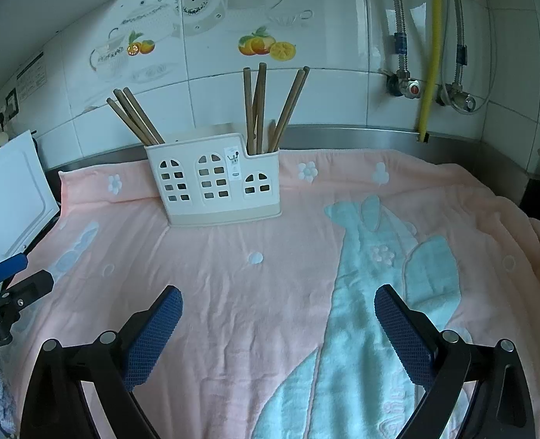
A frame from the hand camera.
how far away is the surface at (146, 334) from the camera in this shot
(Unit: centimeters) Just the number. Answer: 7.1
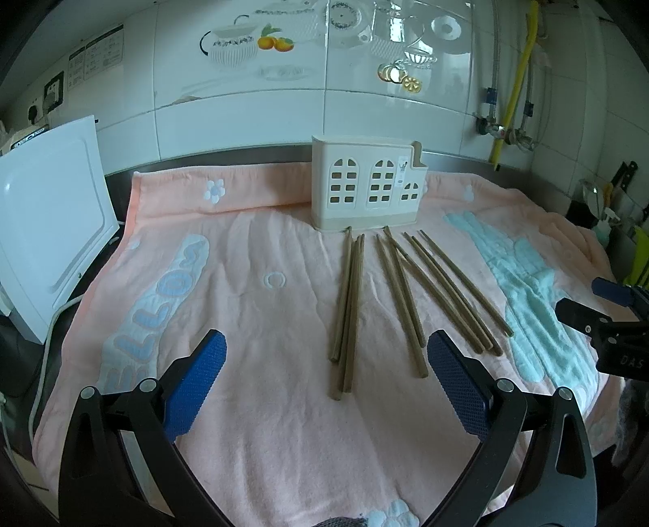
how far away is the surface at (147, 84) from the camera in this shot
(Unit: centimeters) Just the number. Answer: 28.4
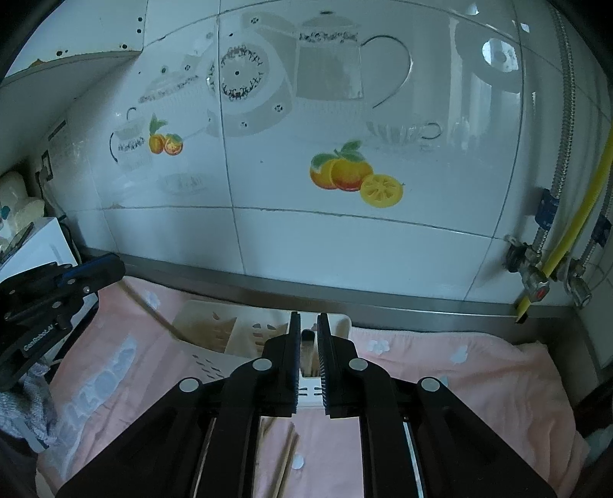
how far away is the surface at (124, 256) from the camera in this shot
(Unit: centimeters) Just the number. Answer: 39.5
